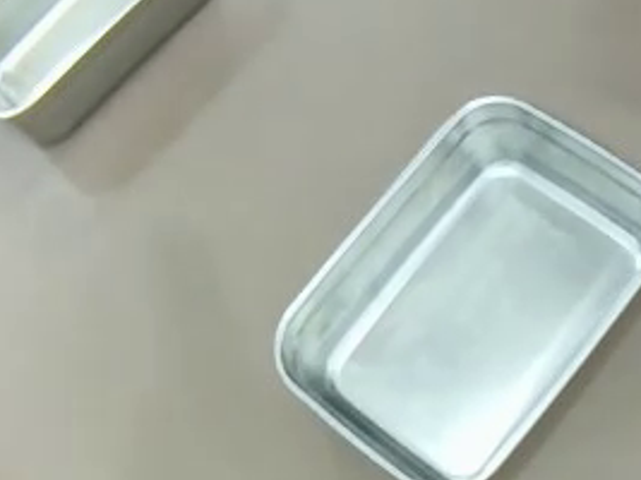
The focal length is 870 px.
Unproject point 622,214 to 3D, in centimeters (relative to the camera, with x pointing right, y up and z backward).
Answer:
(15.7, 1.6, -44.2)

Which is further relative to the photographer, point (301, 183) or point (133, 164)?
point (133, 164)

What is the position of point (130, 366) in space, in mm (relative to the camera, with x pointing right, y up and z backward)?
(-112, -71, -502)

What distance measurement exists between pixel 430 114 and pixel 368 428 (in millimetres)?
187

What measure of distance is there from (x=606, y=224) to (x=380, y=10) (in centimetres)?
20.4

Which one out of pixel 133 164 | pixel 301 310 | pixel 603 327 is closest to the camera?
pixel 603 327

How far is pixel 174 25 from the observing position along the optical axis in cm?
58.5

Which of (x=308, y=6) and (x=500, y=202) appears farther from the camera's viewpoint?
(x=308, y=6)

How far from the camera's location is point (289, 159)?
523 mm

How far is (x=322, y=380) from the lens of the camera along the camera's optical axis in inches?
18.12

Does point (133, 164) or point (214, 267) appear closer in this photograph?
point (214, 267)

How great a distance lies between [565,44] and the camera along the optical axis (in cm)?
50.1

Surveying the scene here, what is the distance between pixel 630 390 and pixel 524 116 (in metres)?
0.151

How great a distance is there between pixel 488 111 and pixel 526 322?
113 millimetres

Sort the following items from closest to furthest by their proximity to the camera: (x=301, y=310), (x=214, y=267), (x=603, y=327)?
(x=603, y=327), (x=301, y=310), (x=214, y=267)

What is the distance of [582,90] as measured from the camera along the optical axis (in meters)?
0.486

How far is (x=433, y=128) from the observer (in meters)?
0.503

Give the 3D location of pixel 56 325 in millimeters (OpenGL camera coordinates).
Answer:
(-165, -49, -529)

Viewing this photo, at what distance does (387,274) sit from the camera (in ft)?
1.550

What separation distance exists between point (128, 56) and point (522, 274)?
30.0cm

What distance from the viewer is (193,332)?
497 mm

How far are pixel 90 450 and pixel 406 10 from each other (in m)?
0.328

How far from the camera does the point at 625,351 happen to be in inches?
16.60
